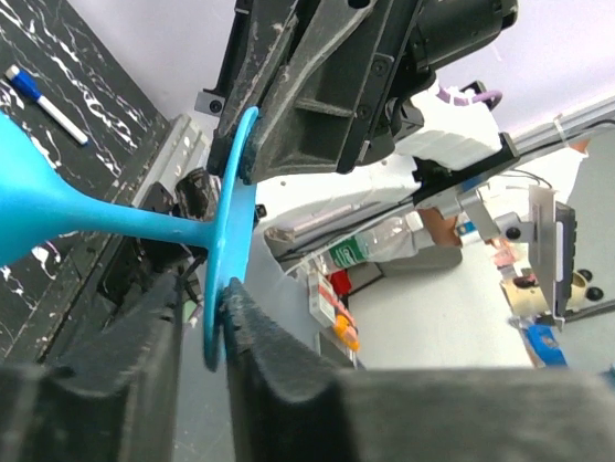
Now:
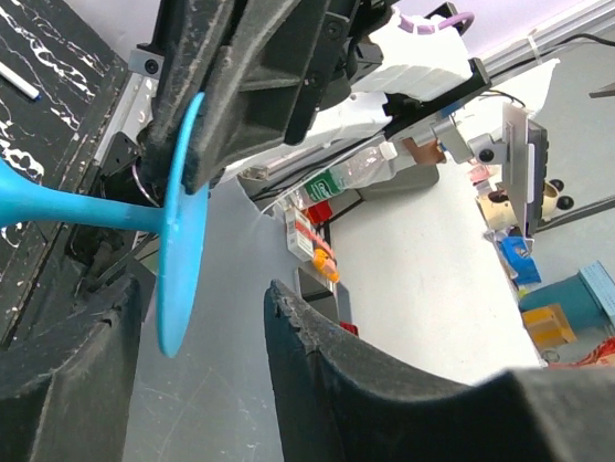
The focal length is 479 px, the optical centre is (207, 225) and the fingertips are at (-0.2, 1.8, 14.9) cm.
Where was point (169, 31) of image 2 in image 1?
[232, 71]
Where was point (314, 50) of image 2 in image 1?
[364, 85]
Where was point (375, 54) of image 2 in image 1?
[418, 117]
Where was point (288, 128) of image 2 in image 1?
[341, 158]
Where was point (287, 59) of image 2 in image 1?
[339, 92]
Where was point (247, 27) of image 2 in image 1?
[303, 51]
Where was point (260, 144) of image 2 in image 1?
[314, 164]
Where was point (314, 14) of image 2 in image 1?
[363, 53]
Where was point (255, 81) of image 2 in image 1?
[310, 103]
